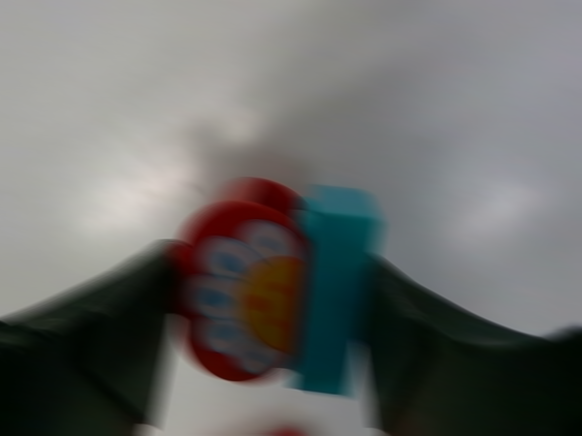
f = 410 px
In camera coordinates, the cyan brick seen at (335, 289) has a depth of 12.3 centimetres.
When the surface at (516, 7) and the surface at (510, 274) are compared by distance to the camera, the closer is the surface at (516, 7).
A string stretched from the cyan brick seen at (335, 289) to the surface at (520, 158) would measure 10.3 centimetres.
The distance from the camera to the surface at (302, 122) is 16.1 centimetres.
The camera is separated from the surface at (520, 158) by 16.7 centimetres.
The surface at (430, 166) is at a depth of 16.7 centimetres.
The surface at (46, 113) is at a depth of 15.7 centimetres.
